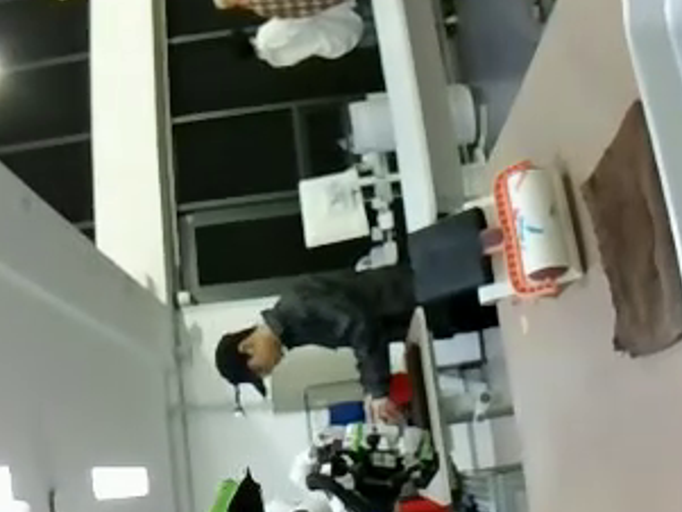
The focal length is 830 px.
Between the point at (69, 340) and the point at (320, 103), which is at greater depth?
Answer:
The point at (320, 103).
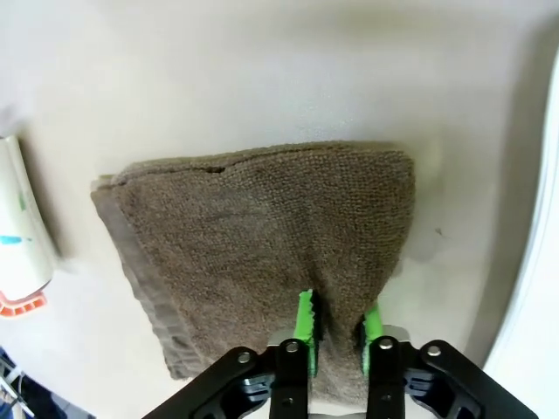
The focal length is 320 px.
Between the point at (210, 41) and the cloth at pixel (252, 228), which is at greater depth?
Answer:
The cloth at pixel (252, 228).
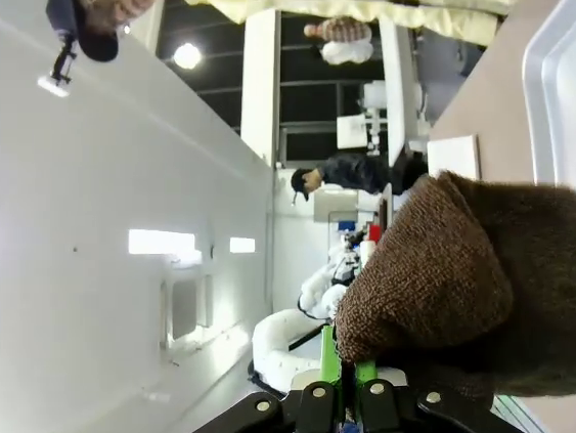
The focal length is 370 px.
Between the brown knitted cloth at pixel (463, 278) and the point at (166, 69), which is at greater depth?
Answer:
The point at (166, 69).
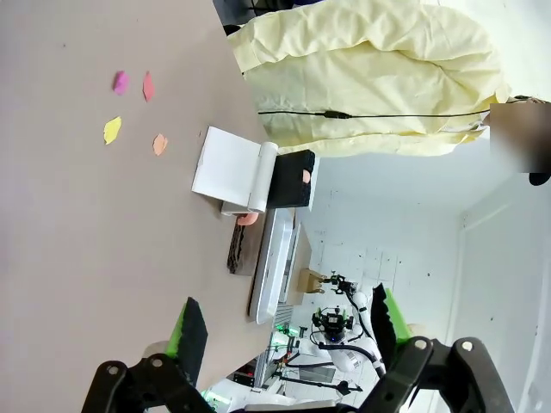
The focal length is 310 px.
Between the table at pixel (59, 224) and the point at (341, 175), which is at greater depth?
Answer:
The point at (341, 175).
